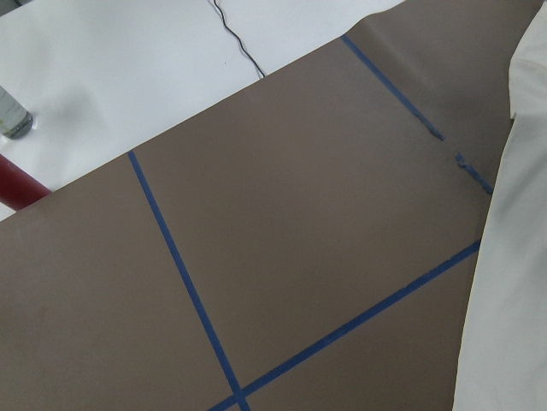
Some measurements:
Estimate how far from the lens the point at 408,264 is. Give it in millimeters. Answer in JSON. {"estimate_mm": 496}
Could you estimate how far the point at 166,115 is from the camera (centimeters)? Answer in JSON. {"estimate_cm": 79.4}
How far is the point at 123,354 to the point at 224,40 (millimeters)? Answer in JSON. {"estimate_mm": 655}
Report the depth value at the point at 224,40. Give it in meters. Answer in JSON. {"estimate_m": 0.856}
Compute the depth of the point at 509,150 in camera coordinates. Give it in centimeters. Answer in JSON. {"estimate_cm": 53.6}
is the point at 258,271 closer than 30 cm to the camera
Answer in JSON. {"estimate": false}
